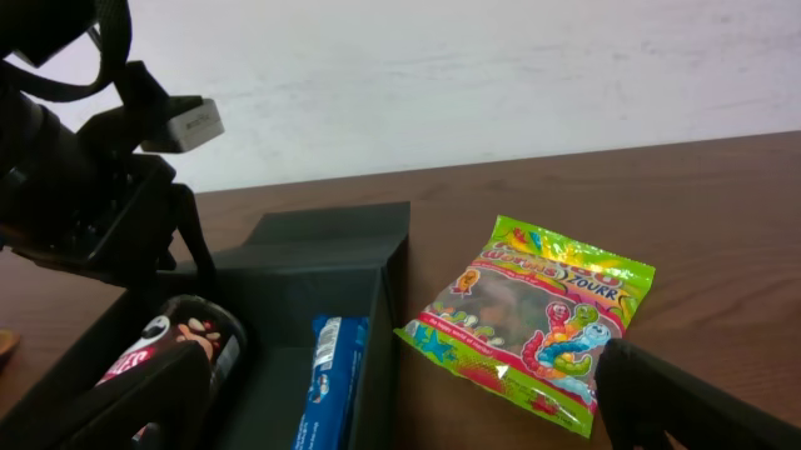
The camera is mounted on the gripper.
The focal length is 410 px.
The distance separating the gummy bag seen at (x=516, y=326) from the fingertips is 0.22 meters.
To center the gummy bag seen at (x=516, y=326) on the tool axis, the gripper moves 0.08 meters to the right and 0.12 meters down.
